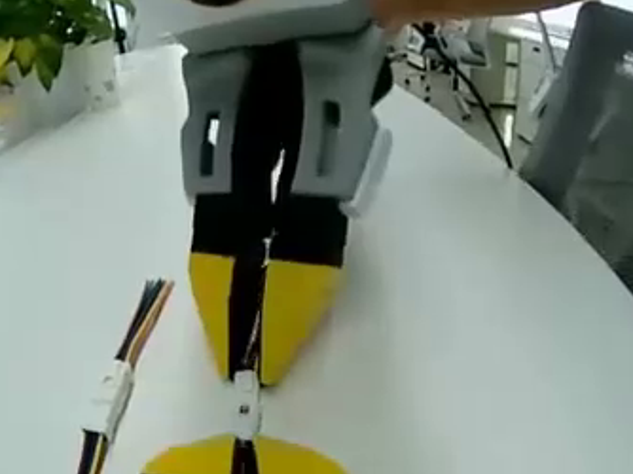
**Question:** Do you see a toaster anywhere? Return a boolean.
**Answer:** False

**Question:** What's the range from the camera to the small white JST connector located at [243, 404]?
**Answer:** 0.141 metres.

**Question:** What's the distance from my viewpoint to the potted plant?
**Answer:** 0.409 metres.

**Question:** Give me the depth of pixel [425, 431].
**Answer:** 0.131 metres.

